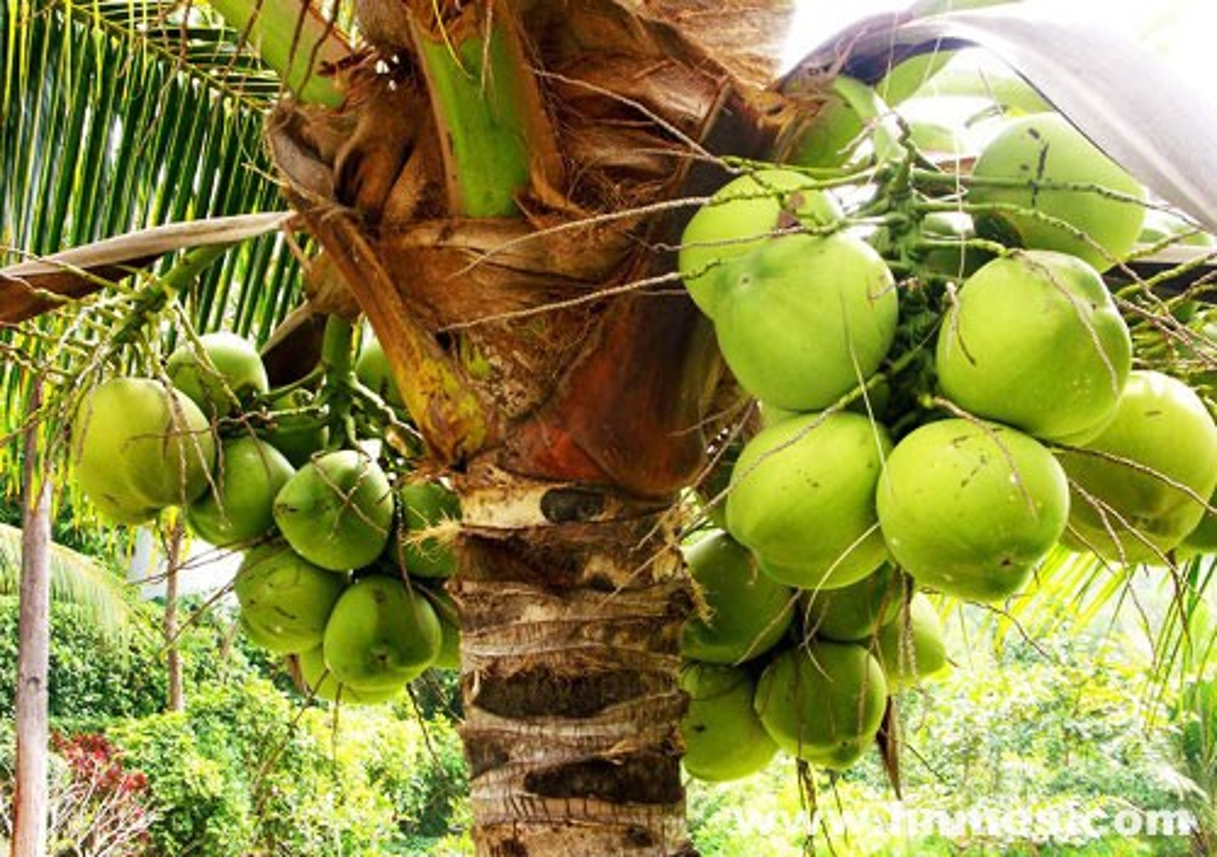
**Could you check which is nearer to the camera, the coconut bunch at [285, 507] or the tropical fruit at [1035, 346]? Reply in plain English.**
The tropical fruit is in front.

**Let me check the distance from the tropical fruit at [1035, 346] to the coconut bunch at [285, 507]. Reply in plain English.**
Roughly 4.1 ft.

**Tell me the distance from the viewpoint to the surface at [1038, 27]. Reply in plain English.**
7.6 ft from the camera.

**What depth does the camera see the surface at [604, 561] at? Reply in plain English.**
9.0 ft from the camera.

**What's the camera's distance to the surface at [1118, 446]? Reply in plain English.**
Somewhere near 8.2 ft.

